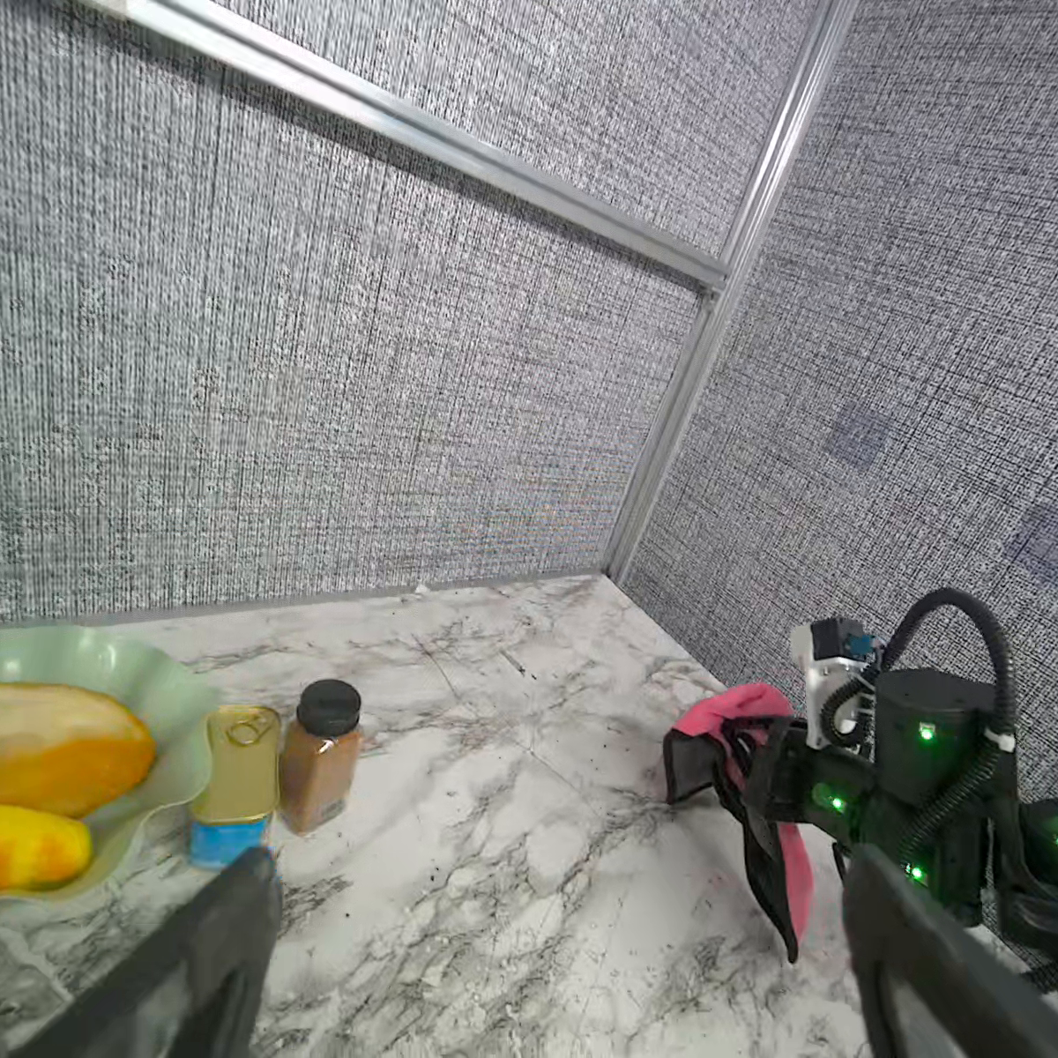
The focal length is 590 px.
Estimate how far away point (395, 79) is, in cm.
52.1
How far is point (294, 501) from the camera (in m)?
0.66
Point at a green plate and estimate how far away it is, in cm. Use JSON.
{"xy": [161, 679], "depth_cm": 45.5}
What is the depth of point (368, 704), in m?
0.57
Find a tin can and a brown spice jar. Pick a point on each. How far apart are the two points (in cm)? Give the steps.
Tin can: at (240, 761), depth ≈ 42.2 cm
Brown spice jar: at (322, 756), depth ≈ 41.4 cm
Difference across the image ≈ 6.2 cm
Depth difference = 42.2 - 41.4 = 0.8 cm
Distance = √(difference across the image² + depth difference²) = √(6.2² + 0.8²) = 6.3 cm
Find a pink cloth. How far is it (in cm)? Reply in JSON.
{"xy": [730, 711], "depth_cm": 48.8}
